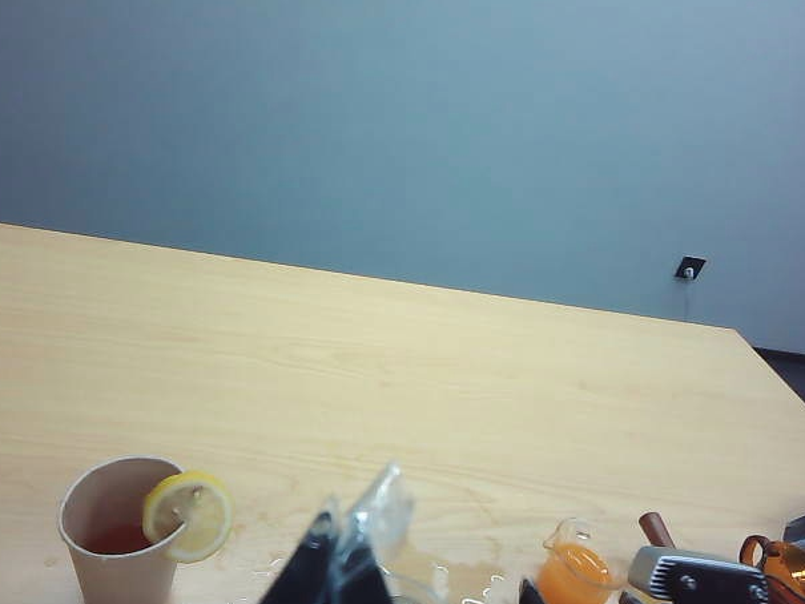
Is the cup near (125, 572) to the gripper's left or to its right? left
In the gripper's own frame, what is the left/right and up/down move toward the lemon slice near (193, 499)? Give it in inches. left 5 in and down 8 in
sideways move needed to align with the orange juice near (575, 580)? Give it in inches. right 6 in
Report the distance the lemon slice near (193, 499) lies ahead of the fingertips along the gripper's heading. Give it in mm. 197 mm
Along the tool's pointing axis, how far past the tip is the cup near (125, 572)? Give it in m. 0.16 m
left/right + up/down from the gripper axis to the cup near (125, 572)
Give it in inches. left 6 in and down 9 in
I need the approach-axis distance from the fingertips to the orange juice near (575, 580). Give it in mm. 229 mm
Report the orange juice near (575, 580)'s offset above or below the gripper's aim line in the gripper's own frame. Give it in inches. down 13 in
